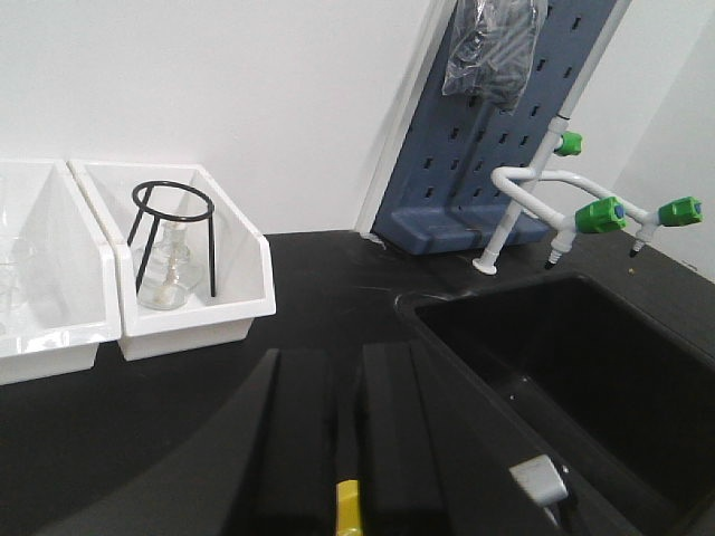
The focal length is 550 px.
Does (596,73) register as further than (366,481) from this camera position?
Yes

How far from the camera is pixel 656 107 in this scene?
4.451 ft

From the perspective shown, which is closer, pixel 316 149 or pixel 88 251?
pixel 88 251

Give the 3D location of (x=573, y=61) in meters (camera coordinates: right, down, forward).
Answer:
(0.409, -0.328, 1.002)

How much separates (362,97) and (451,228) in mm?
290

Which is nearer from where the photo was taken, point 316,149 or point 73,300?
point 73,300

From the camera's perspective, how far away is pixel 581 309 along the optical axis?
3.539ft

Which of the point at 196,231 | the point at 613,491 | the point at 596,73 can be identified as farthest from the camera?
the point at 596,73

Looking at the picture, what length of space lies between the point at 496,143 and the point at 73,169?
706mm

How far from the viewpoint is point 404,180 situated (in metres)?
0.910

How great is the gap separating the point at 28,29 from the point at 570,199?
3.943 feet

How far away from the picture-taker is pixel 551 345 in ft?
3.652

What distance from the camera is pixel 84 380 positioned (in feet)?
1.633

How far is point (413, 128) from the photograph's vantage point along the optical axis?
86.5 centimetres

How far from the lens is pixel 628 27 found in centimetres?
109.2

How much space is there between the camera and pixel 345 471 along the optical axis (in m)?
0.503

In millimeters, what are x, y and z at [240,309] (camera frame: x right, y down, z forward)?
(-106, 66, 555)

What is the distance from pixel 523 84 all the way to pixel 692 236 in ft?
2.537

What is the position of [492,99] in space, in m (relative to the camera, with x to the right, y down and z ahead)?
(0.223, -0.220, 0.845)

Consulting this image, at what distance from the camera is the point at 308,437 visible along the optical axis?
0.289ft

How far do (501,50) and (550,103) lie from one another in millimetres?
298

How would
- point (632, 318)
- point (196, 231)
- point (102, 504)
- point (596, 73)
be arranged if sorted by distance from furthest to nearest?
point (596, 73), point (632, 318), point (196, 231), point (102, 504)

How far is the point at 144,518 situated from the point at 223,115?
0.663 m
